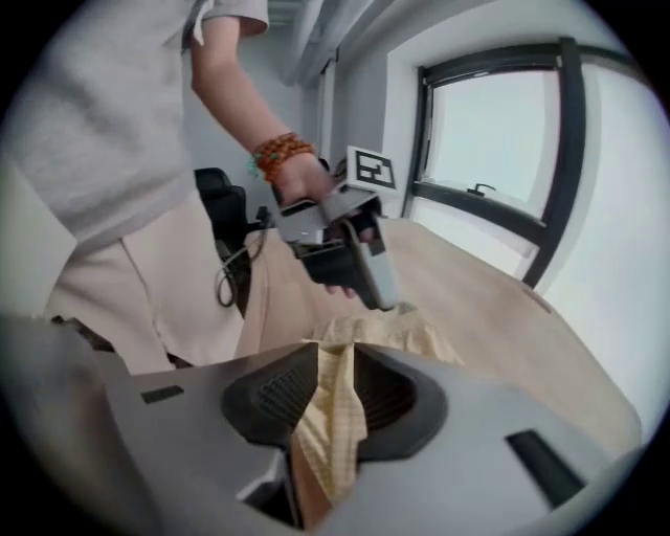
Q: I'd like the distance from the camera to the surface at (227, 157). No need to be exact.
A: 125 cm
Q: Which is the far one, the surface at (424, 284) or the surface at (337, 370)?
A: The surface at (424, 284)
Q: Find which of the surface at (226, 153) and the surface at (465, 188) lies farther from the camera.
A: The surface at (226, 153)
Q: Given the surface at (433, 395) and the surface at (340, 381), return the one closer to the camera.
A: The surface at (433, 395)
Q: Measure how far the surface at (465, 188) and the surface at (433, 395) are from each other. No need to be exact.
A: 110 cm
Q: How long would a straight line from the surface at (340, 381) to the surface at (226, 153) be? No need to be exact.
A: 202 cm
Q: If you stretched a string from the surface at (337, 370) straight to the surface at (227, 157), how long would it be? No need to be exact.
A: 199 cm
